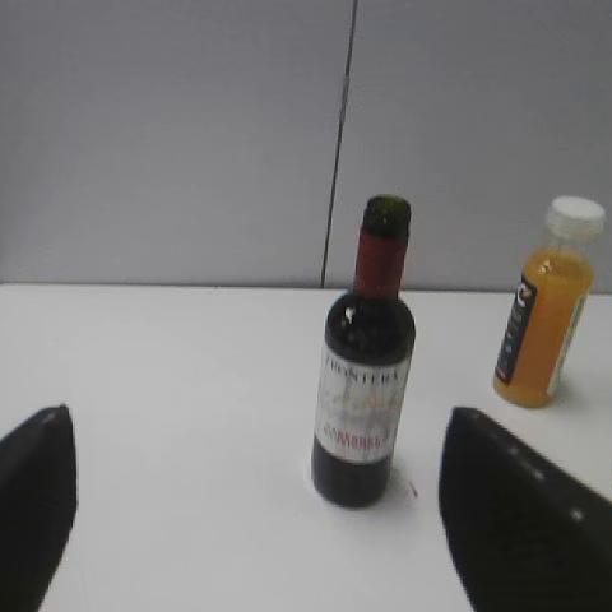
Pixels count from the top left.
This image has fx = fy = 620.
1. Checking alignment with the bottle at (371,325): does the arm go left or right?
right
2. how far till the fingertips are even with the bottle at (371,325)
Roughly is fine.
around 271 millimeters
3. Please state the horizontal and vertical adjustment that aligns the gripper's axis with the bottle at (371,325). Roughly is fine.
right by 78 millimeters; down by 92 millimeters
